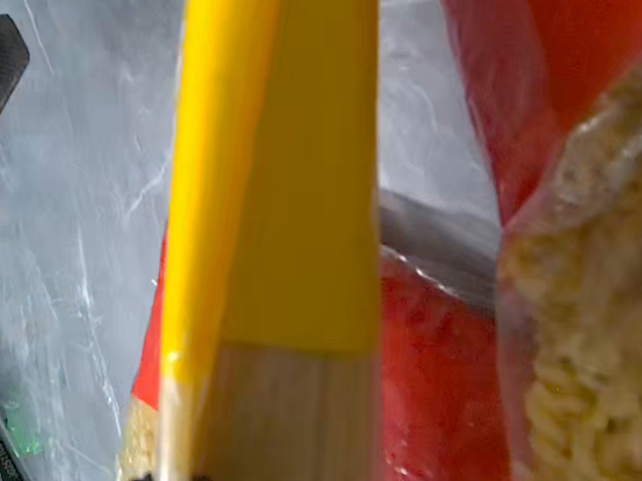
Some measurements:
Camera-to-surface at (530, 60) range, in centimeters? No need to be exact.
14 cm.
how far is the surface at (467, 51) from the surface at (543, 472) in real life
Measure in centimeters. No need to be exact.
9 cm.
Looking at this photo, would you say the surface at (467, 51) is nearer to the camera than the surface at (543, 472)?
Nope.
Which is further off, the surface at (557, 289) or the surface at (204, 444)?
The surface at (557, 289).
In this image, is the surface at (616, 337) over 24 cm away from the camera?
Nope.
